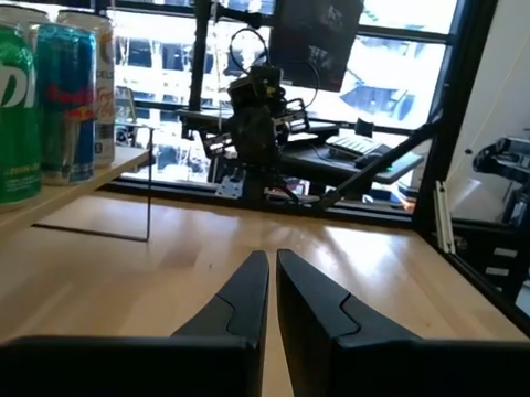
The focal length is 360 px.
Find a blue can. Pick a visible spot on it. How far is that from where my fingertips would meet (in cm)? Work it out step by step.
Where the fingertips would meet: pixel (268, 264), depth ≈ 11.0 cm
Blue can: pixel (63, 43), depth ≈ 28.8 cm
Forward = object depth - fingertip depth = 28.8 - 11.0 = 17.8 cm
Right of the fingertips ≈ -15.0 cm
Down from the fingertips ≈ -14.8 cm
Distance = √(forward² + right² + down²) = √(17.8² + (-15.0)² + (-14.8)²) = 27.6 cm
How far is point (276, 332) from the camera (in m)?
0.389
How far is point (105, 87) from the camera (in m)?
0.377
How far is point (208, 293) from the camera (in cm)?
44.7
